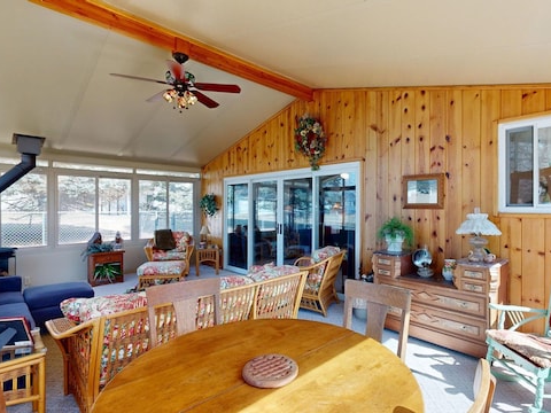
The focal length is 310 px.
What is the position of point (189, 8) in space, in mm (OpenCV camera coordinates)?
(-745, -1753, 2849)

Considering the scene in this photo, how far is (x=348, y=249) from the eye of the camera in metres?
4.72

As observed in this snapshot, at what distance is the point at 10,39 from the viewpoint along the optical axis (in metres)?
3.45

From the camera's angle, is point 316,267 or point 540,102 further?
point 316,267

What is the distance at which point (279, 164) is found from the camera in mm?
5894

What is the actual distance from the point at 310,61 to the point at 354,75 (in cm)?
61

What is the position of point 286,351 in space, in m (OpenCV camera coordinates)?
(0.06, 0.67, 1.45)

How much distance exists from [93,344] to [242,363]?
1.20 m

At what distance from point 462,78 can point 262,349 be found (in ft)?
11.0

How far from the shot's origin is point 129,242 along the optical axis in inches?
278

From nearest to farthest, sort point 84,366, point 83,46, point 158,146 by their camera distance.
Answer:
point 84,366
point 83,46
point 158,146

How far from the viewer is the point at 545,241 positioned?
2.81 metres

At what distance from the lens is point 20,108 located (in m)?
4.69

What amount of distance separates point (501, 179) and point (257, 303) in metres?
2.79

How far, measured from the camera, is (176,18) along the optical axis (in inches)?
122

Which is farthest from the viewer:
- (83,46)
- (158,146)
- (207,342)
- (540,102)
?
(158,146)

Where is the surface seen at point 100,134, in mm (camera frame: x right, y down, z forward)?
(-3047, -1259, 5779)

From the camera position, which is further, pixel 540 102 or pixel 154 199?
pixel 154 199

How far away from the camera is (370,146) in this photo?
4332 millimetres

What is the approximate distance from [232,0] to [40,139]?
463cm

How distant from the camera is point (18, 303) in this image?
354cm

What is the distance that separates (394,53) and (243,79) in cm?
244
